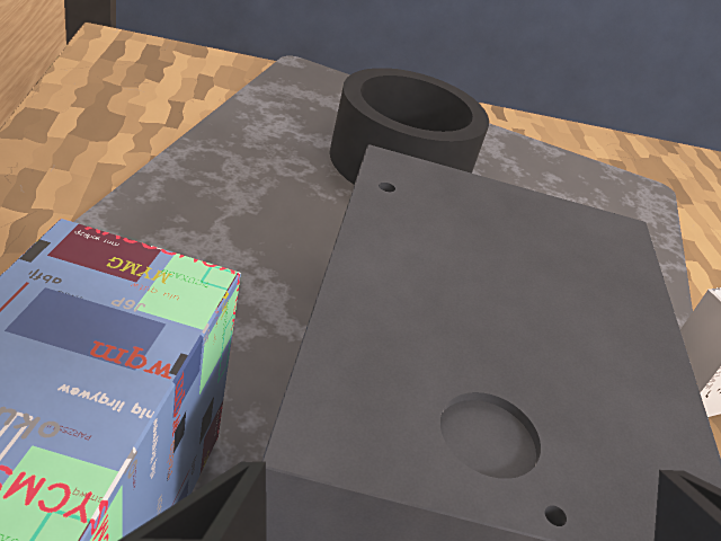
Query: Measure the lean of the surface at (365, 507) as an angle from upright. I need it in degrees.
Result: Approximately 0°
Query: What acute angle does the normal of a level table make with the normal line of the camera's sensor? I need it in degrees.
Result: Approximately 52°
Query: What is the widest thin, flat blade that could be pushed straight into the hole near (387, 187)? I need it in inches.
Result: Approximately 0.3 in
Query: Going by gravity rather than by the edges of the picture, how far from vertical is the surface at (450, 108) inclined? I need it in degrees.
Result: Approximately 0°
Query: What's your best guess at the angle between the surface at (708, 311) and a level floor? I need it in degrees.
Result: Approximately 90°
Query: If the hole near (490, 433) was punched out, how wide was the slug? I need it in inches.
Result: Approximately 1.3 in
